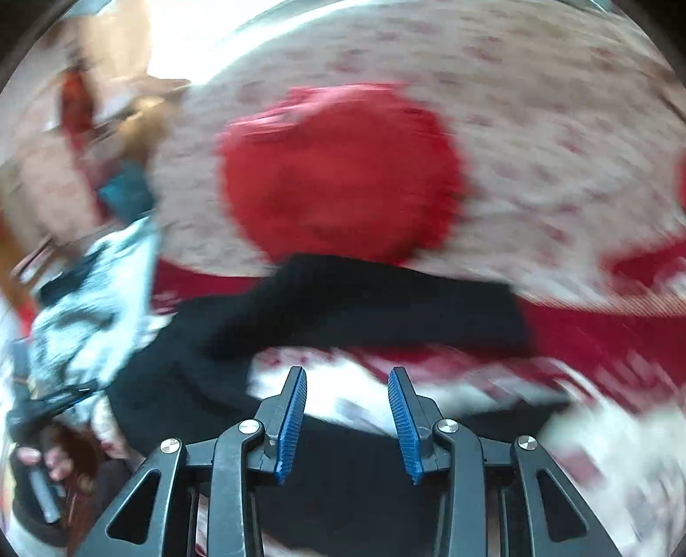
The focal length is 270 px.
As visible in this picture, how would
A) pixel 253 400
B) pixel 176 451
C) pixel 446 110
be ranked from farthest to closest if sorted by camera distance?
1. pixel 446 110
2. pixel 253 400
3. pixel 176 451

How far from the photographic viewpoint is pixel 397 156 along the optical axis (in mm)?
319

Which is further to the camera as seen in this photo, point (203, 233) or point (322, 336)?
point (203, 233)

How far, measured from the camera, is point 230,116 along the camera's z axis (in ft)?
1.796

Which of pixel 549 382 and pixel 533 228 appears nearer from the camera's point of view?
pixel 549 382

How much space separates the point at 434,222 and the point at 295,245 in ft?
0.724

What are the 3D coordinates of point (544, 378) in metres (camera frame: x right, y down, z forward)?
(0.184, 0.085, 0.183)

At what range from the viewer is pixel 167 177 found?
0.720 meters

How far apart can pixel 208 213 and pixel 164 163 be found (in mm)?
346

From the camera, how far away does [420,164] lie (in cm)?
32.5

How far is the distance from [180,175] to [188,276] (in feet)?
1.265

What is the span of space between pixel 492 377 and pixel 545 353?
0.065m

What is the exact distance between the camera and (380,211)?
0.363 m

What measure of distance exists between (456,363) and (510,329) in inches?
2.63

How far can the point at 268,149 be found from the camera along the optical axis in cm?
36.5

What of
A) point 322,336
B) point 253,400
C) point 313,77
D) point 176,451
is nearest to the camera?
point 176,451

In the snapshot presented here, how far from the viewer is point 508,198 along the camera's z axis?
0.350m

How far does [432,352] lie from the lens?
9.52 inches

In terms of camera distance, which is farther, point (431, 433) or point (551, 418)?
point (551, 418)

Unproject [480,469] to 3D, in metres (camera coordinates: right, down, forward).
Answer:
(0.039, 0.052, 0.054)

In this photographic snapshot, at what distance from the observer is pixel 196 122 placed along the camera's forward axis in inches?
23.35

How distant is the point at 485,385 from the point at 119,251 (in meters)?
0.790

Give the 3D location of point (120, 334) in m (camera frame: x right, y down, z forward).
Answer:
(-0.476, 0.104, 0.424)
